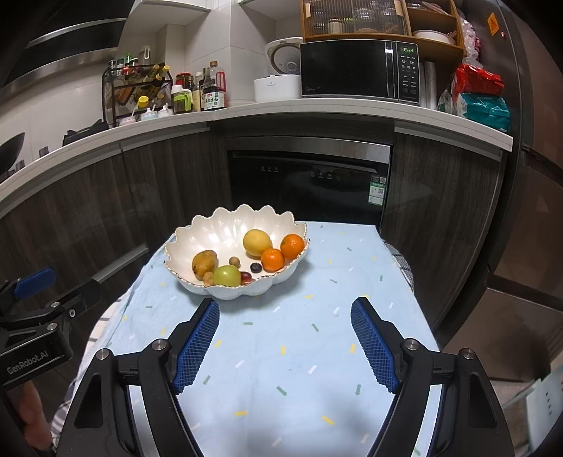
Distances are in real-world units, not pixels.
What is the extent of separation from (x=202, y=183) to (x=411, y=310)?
770mm

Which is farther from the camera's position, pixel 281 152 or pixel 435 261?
pixel 281 152

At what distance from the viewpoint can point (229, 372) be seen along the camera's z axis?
237 millimetres

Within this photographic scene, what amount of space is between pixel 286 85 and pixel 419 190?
2.200 feet

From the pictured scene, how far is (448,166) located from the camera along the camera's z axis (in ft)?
1.324

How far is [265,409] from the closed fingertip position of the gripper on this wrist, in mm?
170

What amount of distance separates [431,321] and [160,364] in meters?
0.847

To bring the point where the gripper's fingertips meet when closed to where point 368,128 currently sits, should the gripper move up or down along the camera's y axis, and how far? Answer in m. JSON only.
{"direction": "up", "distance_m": 0.331}

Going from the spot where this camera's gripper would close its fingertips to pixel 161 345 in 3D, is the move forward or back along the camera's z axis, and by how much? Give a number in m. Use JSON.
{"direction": "back", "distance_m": 0.059}

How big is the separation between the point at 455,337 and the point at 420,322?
0.398m

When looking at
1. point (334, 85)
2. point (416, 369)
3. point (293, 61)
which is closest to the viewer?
point (416, 369)

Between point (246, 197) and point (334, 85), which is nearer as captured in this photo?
point (334, 85)

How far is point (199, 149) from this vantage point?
696 millimetres

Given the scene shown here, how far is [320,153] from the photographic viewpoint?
583 mm

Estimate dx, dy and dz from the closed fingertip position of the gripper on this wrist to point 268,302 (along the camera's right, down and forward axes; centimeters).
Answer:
(-2.7, 6.3, 21.9)

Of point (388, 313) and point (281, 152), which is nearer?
point (388, 313)

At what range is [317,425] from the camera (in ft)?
0.568

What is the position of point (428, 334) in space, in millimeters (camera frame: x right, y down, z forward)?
(217, 139, 253)

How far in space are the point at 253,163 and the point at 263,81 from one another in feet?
1.420

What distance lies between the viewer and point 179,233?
427 millimetres

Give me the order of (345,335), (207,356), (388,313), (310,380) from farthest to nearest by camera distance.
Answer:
(388,313), (345,335), (207,356), (310,380)

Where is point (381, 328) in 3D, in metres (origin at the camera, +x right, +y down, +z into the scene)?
(0.043, 0.038, 0.084)

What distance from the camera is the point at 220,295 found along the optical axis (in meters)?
0.307

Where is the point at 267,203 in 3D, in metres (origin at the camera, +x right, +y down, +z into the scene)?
(-0.063, -0.140, 0.778)

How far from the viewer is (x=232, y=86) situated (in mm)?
756

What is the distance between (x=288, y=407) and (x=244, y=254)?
12.61 inches

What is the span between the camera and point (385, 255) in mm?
429
